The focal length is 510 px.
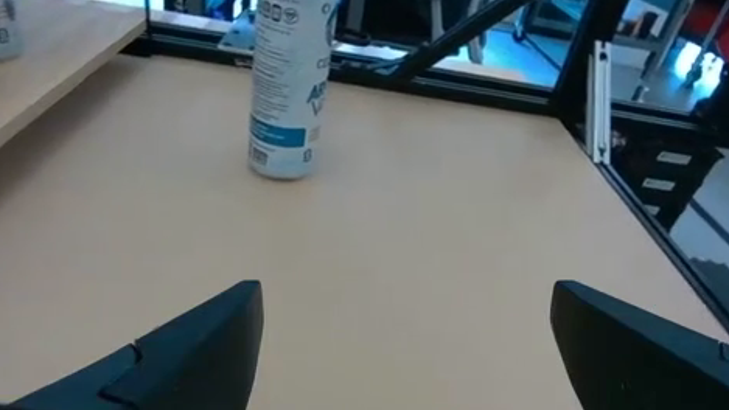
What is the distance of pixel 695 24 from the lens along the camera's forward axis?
379.5cm

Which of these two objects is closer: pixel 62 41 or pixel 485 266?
pixel 485 266

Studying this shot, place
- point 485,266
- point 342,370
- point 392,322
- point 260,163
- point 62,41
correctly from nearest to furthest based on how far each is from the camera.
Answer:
1. point 342,370
2. point 392,322
3. point 485,266
4. point 260,163
5. point 62,41

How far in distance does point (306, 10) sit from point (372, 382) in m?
0.244

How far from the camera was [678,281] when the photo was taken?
397 millimetres

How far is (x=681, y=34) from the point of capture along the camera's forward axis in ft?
12.660

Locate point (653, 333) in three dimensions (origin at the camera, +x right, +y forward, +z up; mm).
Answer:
(45, 78, -20)

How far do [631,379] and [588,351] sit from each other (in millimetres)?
13

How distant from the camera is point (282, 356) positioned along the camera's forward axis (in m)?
0.271

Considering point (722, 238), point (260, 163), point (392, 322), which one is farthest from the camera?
point (722, 238)

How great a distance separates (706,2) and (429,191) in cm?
434.7

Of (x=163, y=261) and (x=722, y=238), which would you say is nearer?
(x=163, y=261)

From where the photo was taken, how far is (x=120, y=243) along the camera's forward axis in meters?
0.320

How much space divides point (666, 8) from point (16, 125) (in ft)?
14.170

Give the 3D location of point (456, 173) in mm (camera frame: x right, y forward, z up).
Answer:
(87, 479, 30)

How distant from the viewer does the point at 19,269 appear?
11.36 inches

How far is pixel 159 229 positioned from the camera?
33.9 cm

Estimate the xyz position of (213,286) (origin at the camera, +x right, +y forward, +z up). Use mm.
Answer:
(-92, 304, -50)

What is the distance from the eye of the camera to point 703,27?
12.444ft

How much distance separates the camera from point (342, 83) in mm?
618

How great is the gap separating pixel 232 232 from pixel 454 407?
187mm

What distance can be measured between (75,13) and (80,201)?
0.949 feet

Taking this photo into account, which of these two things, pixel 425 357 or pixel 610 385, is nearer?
pixel 610 385
